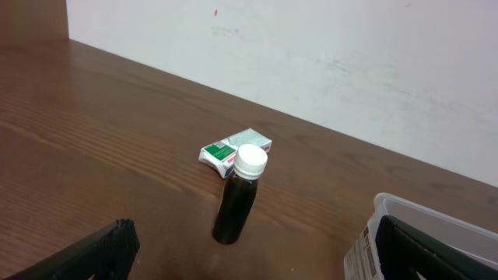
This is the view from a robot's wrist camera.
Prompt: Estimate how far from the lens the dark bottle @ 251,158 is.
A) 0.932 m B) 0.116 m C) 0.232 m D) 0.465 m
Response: C

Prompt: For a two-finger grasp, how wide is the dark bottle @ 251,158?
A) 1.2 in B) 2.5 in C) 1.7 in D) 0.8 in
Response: A

